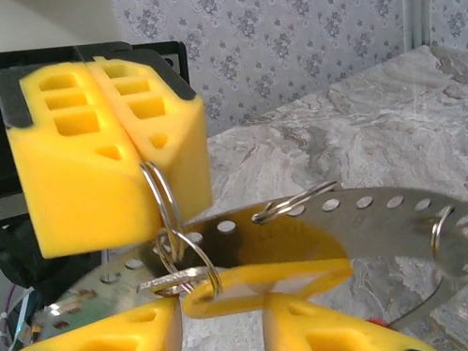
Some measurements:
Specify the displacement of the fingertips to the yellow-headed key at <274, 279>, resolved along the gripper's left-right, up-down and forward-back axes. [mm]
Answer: Right by 12mm, then up by 13mm, then back by 2mm
